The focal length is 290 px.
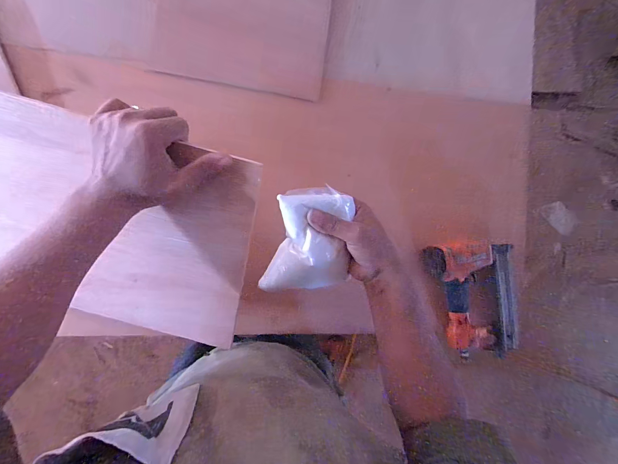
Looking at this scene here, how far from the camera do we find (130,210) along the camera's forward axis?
308mm

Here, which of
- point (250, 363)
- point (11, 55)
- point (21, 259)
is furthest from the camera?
point (11, 55)

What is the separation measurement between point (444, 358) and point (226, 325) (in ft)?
1.321

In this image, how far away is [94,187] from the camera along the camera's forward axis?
29.5 centimetres

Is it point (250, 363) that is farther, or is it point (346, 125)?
point (346, 125)

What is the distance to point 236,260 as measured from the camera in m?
0.380

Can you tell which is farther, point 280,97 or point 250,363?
point 280,97

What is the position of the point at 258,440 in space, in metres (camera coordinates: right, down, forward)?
(-0.043, 0.181, 0.247)

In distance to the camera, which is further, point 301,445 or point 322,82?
point 322,82

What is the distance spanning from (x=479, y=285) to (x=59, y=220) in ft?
2.013

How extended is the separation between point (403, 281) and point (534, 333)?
0.237 m

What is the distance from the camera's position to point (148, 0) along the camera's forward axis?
488 millimetres

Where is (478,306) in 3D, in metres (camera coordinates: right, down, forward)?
(0.313, 0.137, 0.519)

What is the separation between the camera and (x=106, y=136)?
0.967ft

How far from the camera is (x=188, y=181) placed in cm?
31.8

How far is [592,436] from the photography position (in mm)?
402

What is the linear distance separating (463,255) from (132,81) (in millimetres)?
648

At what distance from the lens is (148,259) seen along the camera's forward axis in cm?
39.5

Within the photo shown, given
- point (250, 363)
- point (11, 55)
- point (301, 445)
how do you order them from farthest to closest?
point (11, 55) → point (250, 363) → point (301, 445)

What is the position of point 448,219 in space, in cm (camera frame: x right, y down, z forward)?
(24.3, -2.2, 49.3)

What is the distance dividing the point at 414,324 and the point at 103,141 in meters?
0.563

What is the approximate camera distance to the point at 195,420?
278 millimetres

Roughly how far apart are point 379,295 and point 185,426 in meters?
0.421
